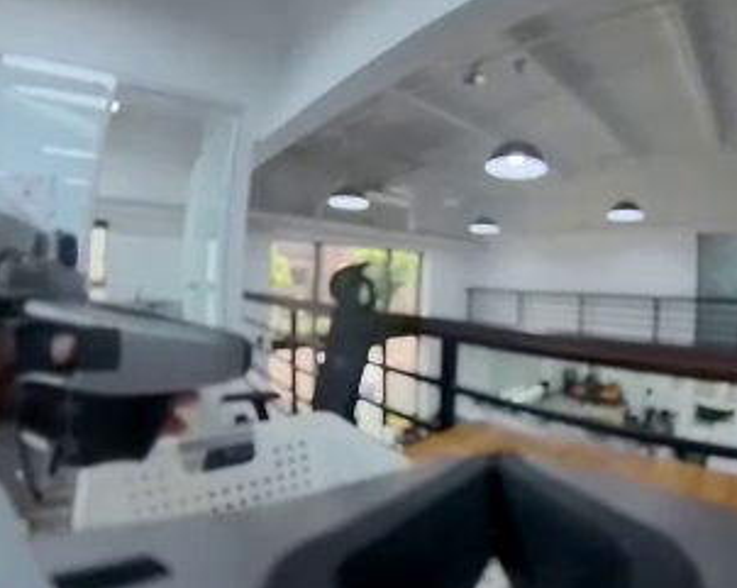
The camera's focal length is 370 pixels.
Which object has the greater depth, the surface at [608, 318] or the surface at [269, 150]?
the surface at [608, 318]

Could you work out the distance between the surface at [240, 298] and the surface at [608, 318]?
approx. 577 cm

Between the surface at [311, 64] and the surface at [567, 220], how much farther out is the latter?
approx. 369 cm

In the actual world, the surface at [391, 125] is how far from the surface at [567, 220]?
approx. 357 cm

Need the closer of the surface at [584, 54] and the surface at [391, 125] to the camera.
the surface at [584, 54]

What distance separates the surface at [240, 298] from the camera?
approx. 283 cm

